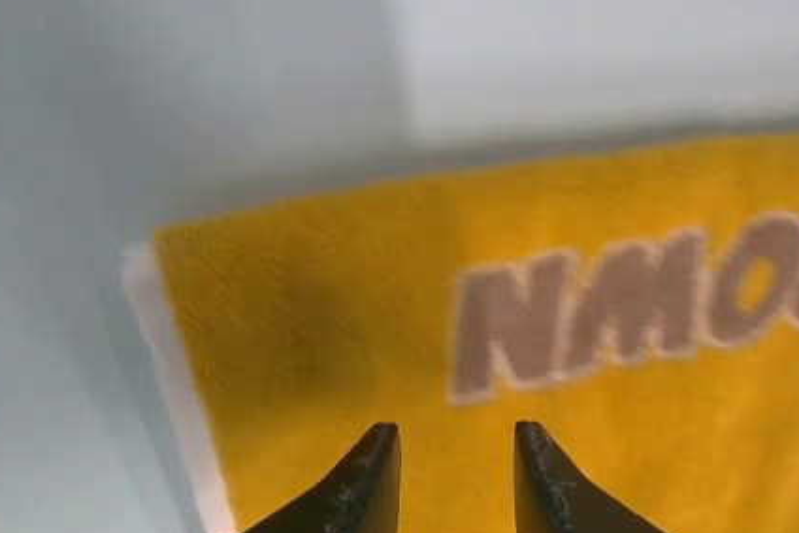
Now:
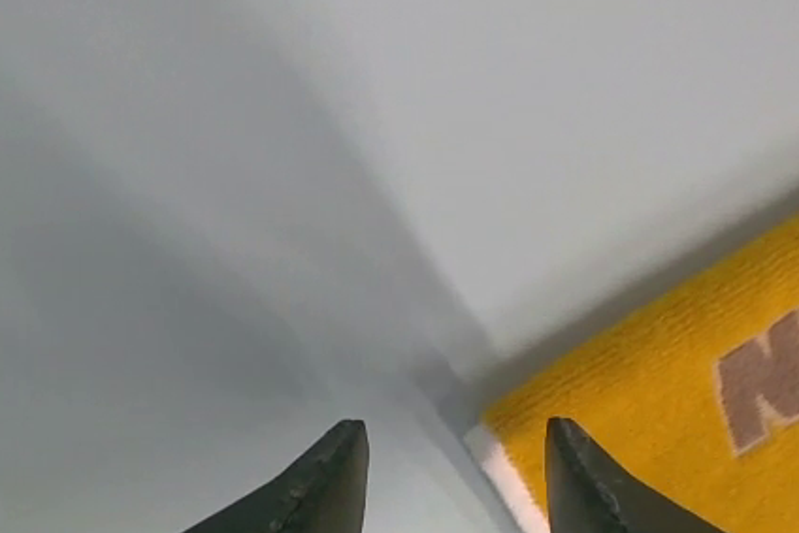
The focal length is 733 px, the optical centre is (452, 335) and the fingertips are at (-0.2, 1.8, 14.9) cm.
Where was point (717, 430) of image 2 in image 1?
[438, 363]
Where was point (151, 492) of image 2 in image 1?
out of view
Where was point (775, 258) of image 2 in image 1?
[557, 180]
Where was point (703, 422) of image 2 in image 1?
[426, 348]
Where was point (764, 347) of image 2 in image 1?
[518, 285]
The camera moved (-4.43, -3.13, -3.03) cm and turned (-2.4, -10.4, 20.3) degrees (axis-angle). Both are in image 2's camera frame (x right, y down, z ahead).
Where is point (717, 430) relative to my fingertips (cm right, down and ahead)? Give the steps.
Same point in image 1: (438, 363)
Lens distortion: small
With the camera's turn undone = (438, 363) rotated by (2.4, 10.4, -20.3) degrees = (575, 313)
Disparity in x = 575 - 717 = -142 px
Pixels from centre = 575 - 452 = 123 px
Depth = (focal length * move right - pixels from centre * move ahead) / disparity = (733 * (-4.43) - 123 * (-3.03)) / (-142) = (-3247.19 - (-372.69)) / (-142) = -2874.5 / (-142) = 20.2 cm
Right of the camera = (x - centre x) * depth / focal length = (717 - 452) * 20.2 / 733 = 7.3 cm
Down from the camera = (y - centre y) * depth / focal length = (430 - 335) * 20.2 / 733 = 2.6 cm
Offset = (right, down, depth) - fingertips = (7.3, 2.6, 20.2) - (-0.2, 1.8, 14.9) = (7.5, 0.8, 5.3) cm
Between the fingers? no
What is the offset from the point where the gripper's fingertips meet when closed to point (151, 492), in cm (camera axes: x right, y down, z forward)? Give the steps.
Same point in image 1: out of view, so can't triangulate
Estimated depth: about 14.8 cm
Right of the camera = (x - centre x) * depth / focal length = (151 - 452) * 14.8 / 733 = -6.1 cm
Down from the camera = (y - centre y) * depth / focal length = (492 - 335) * 14.8 / 733 = 3.2 cm
Offset = (right, down, depth) - fingertips = (-6.1, 3.2, 14.8) - (-0.2, 1.8, 14.9) = (-5.9, 1.4, -0.1) cm
Between the fingers? no
